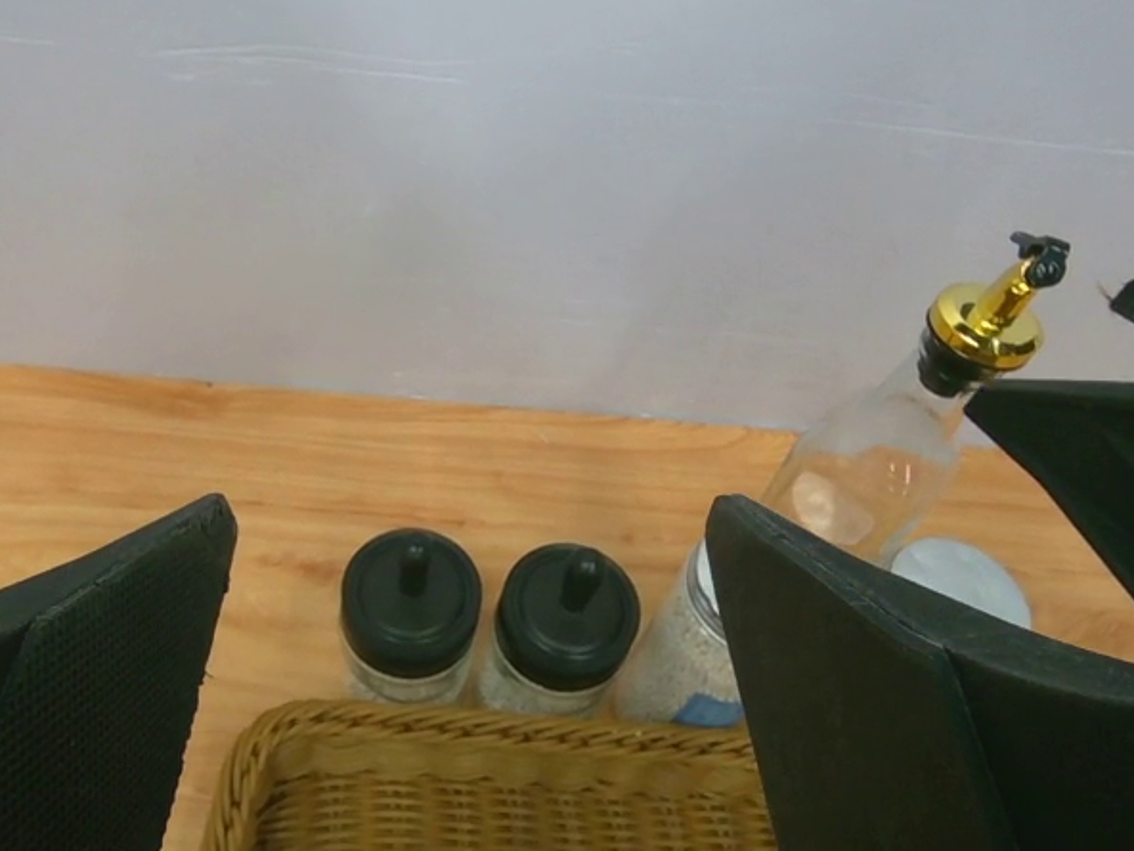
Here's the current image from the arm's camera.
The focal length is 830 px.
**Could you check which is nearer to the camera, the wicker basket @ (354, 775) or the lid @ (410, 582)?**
The nearer one is the lid.

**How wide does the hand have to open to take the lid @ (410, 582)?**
That'd be about 5.9 cm.

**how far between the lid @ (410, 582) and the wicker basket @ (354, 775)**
About 12.5 cm, straight-line.

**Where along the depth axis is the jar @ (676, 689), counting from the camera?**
I'd estimate 36.9 cm.

